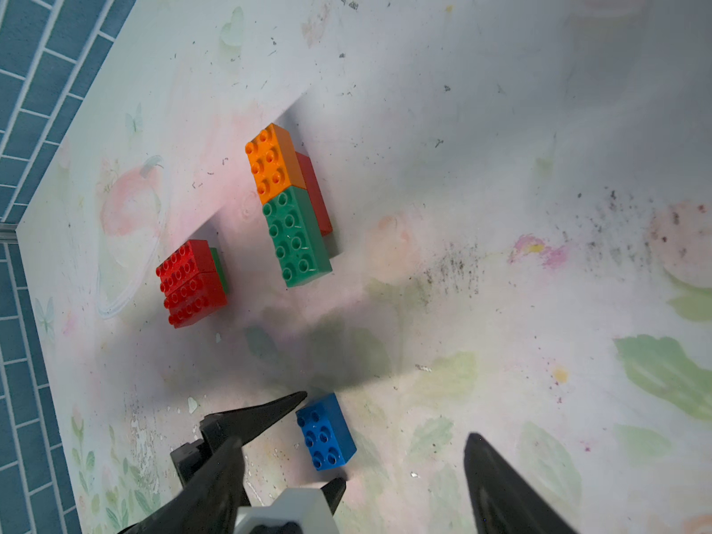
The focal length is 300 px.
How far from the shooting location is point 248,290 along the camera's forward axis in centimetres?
30.2

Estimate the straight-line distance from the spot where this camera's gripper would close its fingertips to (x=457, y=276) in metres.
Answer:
0.140

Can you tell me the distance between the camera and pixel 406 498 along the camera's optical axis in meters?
0.228

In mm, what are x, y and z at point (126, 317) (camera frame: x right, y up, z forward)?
(-339, -69, 429)

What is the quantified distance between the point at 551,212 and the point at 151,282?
17.45 inches

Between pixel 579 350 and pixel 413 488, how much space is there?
0.490 ft

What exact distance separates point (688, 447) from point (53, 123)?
2.884 feet

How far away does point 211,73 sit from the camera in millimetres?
317

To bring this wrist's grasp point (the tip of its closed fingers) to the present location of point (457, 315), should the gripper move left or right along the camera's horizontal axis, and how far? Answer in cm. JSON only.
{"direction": "right", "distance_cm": 7.1}

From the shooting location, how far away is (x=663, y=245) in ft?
0.517

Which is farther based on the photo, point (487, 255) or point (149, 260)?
point (149, 260)

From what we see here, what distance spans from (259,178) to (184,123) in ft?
0.602

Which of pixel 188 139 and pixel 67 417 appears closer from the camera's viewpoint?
pixel 188 139

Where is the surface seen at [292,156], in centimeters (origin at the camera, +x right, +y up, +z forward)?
(-5.0, 8.0, 23.6)

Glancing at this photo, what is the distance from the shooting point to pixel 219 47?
309mm

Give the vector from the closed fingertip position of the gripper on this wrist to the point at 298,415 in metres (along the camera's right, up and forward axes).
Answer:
(-0.046, -0.065, 0.156)

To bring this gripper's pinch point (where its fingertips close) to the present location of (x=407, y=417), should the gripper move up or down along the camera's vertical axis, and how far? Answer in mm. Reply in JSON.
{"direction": "down", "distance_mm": 53}

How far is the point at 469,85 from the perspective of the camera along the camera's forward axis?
198 mm

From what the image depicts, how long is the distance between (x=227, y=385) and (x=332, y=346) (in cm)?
15.3

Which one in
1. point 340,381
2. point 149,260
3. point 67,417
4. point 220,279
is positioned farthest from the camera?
point 67,417

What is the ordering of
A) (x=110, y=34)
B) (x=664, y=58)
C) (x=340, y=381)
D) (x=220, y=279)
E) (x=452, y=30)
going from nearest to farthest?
(x=664, y=58) < (x=452, y=30) < (x=340, y=381) < (x=220, y=279) < (x=110, y=34)

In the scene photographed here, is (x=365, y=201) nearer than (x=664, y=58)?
No

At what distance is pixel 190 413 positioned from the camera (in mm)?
360

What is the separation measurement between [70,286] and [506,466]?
0.713 metres

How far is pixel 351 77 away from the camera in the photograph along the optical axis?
0.781ft

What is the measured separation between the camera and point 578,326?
0.574 feet

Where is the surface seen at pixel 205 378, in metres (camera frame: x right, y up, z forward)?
(-0.177, -0.122, 0.343)
